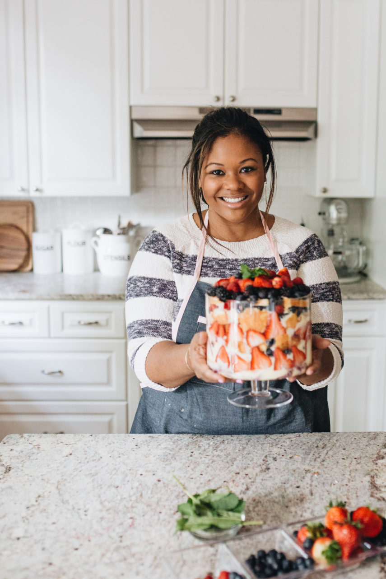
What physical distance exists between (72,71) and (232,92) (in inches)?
28.3

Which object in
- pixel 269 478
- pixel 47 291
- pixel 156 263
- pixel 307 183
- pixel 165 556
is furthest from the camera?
pixel 307 183

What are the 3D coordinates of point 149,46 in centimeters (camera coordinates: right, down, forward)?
(-19, -107, 255)

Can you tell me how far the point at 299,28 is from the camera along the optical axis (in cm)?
255

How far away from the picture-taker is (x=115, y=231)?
2877 millimetres

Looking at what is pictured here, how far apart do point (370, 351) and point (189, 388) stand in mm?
1403

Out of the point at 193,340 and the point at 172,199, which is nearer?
the point at 193,340

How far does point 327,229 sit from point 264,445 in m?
1.92

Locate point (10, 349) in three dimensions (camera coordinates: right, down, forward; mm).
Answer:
(-773, 252, 2451)

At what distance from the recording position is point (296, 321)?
0.92 m

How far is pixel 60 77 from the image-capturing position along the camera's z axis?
8.49 ft

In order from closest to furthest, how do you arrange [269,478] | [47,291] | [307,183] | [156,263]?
[269,478], [156,263], [47,291], [307,183]

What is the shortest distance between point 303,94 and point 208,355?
195 centimetres

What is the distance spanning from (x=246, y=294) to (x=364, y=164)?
200 centimetres

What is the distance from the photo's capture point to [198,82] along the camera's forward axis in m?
2.57

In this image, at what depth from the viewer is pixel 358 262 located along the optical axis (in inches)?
112

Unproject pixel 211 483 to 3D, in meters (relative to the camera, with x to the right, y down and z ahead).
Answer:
(0.03, 0.35, 1.03)

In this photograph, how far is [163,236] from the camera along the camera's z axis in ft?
4.59

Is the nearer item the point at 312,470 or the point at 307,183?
the point at 312,470

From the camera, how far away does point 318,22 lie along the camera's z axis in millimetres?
2561

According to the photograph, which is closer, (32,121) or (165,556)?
(165,556)

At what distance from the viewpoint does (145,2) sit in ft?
8.29

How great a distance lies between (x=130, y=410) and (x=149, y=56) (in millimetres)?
1555
